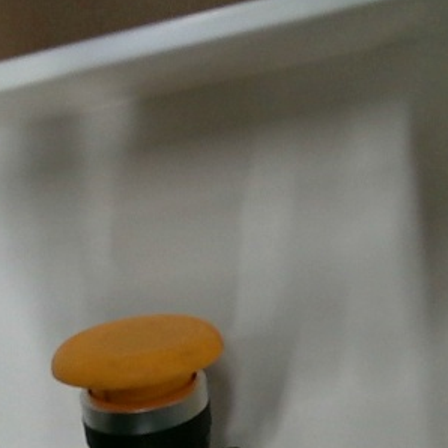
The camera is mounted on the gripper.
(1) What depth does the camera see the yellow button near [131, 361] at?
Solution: 122 mm or so.
